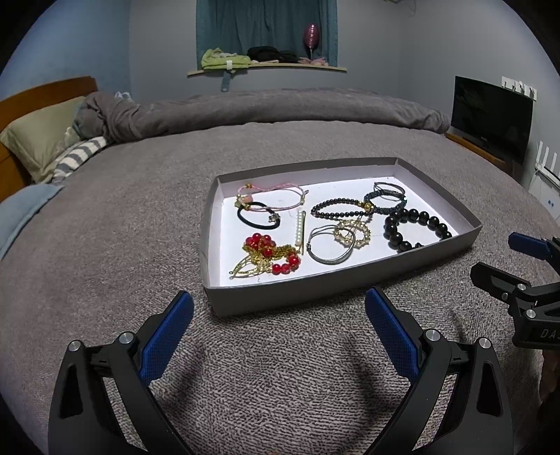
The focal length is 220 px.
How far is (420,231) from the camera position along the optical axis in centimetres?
21.3

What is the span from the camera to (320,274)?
0.134 metres

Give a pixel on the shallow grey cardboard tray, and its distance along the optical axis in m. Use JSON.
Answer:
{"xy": [350, 283], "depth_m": 0.149}

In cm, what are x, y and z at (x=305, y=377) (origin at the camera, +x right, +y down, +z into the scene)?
(1.6, 9.1, 11.2)

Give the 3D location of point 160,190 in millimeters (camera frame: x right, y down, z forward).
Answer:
(-201, -69, 318)

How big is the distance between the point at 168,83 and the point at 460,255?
2.400m

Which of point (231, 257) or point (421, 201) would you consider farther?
point (421, 201)

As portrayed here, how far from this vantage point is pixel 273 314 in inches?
5.92

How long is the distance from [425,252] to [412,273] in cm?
2.8

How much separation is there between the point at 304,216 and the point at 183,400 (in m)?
0.212

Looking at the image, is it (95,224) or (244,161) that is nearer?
(95,224)

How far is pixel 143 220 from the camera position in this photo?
252mm

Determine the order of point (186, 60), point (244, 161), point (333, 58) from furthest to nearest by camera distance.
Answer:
point (333, 58) → point (186, 60) → point (244, 161)

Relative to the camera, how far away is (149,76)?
142.4cm

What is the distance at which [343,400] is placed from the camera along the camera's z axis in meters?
0.095

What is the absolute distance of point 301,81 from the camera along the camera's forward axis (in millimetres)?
1768

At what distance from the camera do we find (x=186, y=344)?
0.426ft

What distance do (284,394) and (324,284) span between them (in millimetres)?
79
